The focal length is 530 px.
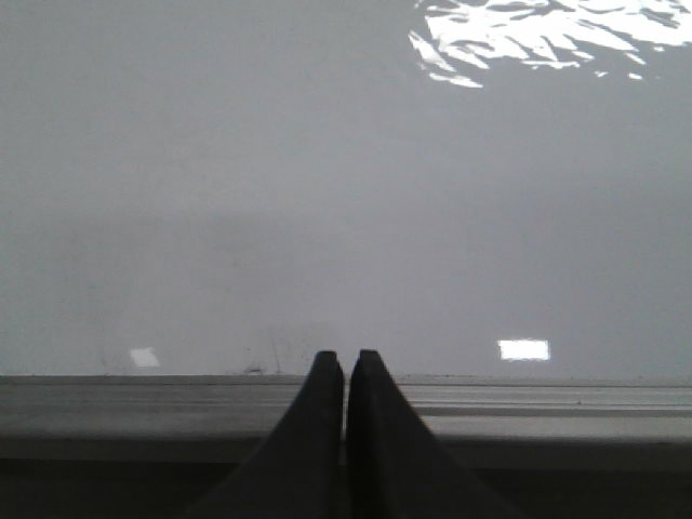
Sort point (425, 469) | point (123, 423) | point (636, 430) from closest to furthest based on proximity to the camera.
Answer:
point (425, 469)
point (636, 430)
point (123, 423)

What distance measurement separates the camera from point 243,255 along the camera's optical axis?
0.193 meters

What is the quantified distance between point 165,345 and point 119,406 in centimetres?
2.7

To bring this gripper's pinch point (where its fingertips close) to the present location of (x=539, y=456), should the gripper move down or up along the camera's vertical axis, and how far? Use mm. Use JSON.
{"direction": "down", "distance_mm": 39}

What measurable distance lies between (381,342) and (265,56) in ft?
0.366

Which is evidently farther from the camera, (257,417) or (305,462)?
(257,417)

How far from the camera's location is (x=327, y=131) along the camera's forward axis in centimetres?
19.2

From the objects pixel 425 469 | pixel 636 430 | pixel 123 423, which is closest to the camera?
pixel 425 469

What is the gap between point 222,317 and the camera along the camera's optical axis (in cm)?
19.2

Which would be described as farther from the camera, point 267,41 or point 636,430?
point 267,41

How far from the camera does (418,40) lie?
195 millimetres

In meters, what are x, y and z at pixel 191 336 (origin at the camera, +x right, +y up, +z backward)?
(-0.056, -0.036, -0.193)

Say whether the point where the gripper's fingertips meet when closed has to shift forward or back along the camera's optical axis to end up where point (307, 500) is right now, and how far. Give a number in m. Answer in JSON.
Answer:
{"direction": "back", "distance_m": 0.053}

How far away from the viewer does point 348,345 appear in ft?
0.609

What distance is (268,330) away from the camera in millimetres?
189

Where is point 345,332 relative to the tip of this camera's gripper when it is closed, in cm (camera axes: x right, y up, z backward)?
(0.0, 0.0, -7.0)

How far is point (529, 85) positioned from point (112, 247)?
162 millimetres

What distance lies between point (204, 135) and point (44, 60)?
0.072 m

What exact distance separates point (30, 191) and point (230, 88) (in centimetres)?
8.6

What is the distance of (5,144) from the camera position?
20.7 cm

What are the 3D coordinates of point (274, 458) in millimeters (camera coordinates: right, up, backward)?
(-10, -30, -73)

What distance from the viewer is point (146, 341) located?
19.5cm

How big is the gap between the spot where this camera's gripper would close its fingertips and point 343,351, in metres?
0.068

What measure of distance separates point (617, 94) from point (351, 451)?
0.155m

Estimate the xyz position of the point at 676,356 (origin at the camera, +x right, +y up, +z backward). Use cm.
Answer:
(10.5, -3.8, -17.1)

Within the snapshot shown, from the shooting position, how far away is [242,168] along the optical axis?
0.195 metres
